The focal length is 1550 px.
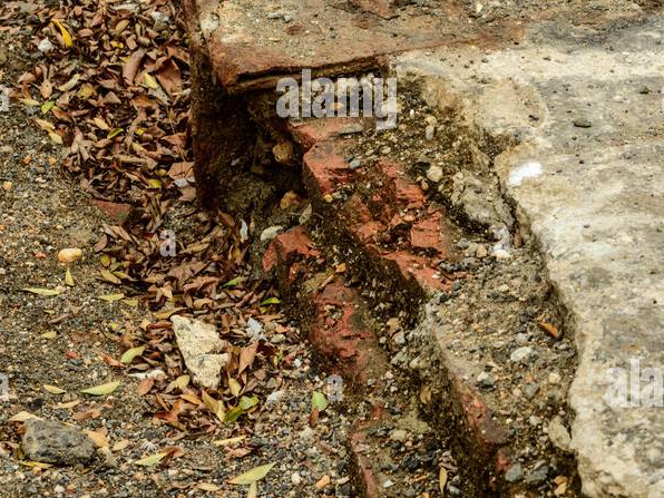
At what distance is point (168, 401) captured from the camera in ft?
11.9

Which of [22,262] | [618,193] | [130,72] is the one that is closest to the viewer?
[618,193]

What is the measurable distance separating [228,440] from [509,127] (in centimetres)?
95

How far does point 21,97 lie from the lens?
4756 mm

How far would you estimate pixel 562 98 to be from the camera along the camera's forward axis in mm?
3638

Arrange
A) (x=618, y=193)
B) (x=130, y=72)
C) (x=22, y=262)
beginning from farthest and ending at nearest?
(x=130, y=72) > (x=22, y=262) > (x=618, y=193)

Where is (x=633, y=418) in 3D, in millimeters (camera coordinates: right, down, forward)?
(537, 301, 2792)

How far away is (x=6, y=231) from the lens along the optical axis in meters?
4.16

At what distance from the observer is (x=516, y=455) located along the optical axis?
2.93 meters

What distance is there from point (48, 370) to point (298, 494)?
28.9 inches

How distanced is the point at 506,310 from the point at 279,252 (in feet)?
2.61

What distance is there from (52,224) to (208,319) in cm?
61

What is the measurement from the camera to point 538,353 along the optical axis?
308 cm

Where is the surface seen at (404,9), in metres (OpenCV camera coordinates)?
(0.19, -0.63, 4.03)

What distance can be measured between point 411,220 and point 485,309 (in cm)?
36

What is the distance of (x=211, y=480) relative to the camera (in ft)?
11.1

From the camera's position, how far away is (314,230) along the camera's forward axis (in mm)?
3778

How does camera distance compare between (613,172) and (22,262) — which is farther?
(22,262)

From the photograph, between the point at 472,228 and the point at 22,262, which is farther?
the point at 22,262

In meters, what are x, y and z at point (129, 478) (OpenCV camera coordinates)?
(-0.43, 0.49, 3.38)

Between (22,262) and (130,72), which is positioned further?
(130,72)

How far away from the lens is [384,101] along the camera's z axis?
3.79 m

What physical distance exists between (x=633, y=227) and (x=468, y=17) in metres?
0.98
